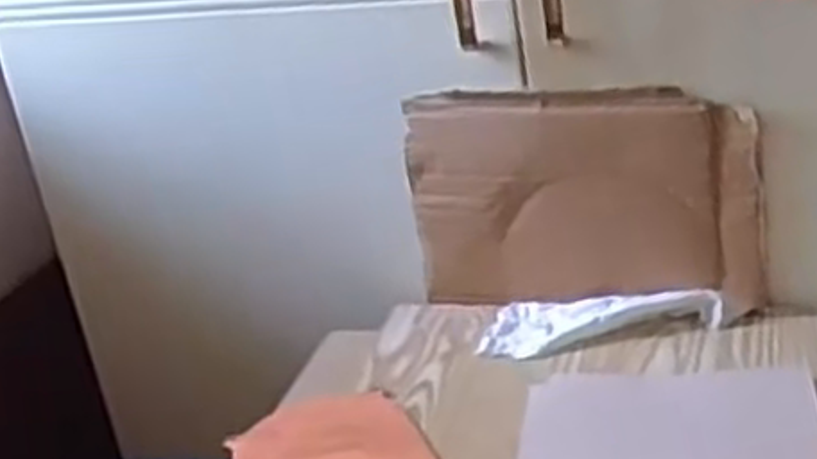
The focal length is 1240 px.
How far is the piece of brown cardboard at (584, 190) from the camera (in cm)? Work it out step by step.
Edge pixels: (410, 201), (763, 201)
Real span ≈ 27.2 cm
Apparent span = 763 - 410 = 353 px
Distance = focal length * real span / apparent span = 1240 * 27.2 / 353 = 95.5 cm
